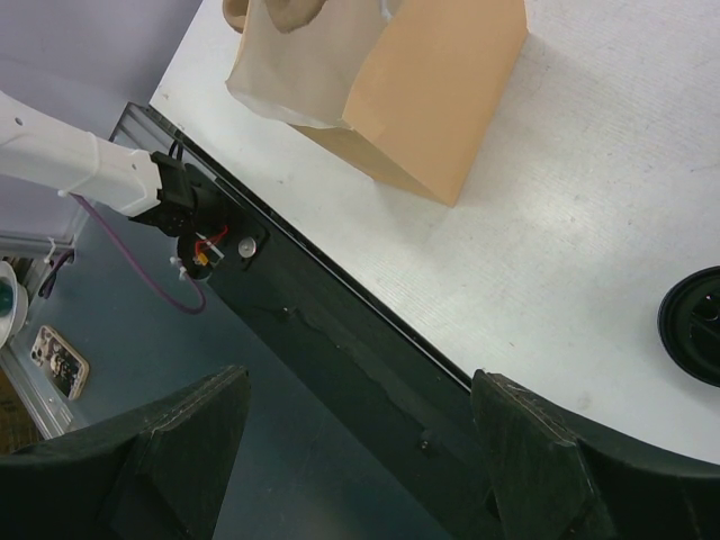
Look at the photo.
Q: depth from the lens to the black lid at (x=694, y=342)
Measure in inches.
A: Roughly 12.4 inches from the viewpoint.
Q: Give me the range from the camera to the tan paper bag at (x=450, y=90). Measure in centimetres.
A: The tan paper bag at (x=450, y=90) sits about 37.8 centimetres away.
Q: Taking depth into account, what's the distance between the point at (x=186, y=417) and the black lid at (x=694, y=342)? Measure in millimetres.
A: Around 356 millimetres.
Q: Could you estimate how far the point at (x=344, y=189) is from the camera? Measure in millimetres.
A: Its depth is about 562 millimetres.
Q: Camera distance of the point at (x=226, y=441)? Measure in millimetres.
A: The camera is 119 millimetres from the point at (x=226, y=441).
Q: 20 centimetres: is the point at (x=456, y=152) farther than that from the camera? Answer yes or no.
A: yes
